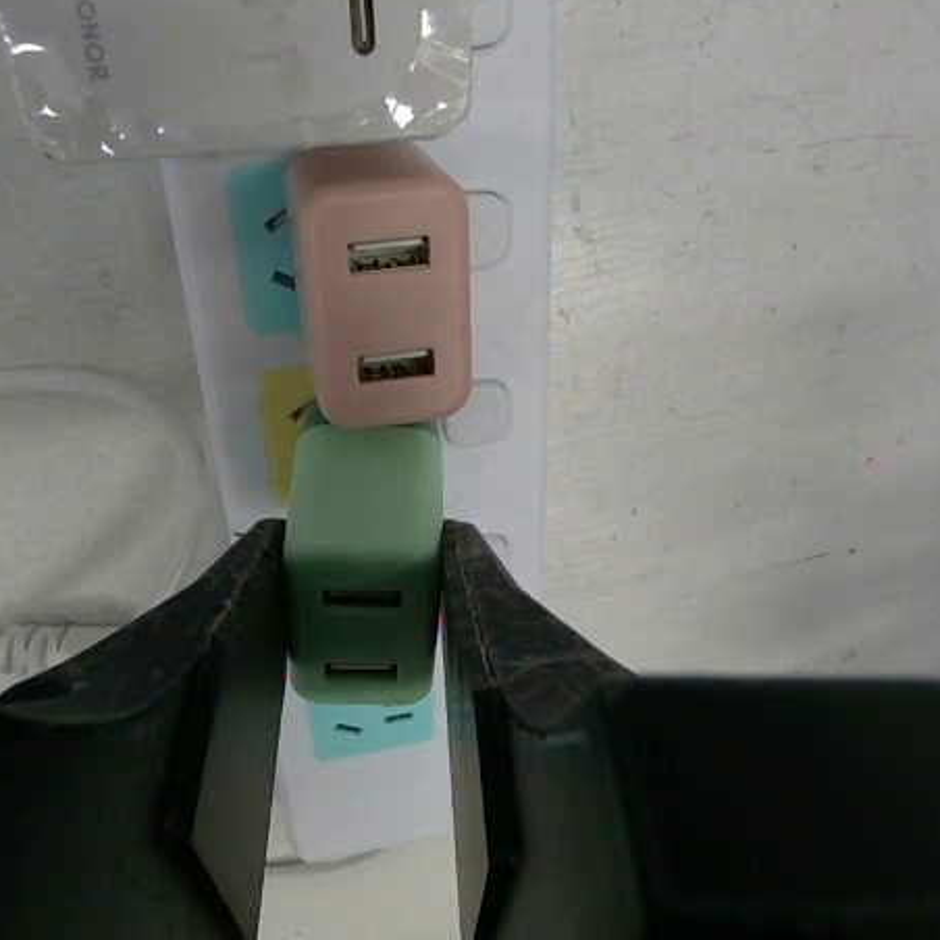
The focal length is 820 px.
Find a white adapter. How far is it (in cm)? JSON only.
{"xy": [148, 46], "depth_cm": 9.4}
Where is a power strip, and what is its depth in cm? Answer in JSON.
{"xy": [364, 778], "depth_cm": 23.5}
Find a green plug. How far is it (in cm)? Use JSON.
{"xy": [364, 504], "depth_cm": 13.4}
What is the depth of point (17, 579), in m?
0.220
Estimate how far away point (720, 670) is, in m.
0.286
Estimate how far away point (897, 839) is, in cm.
3.0
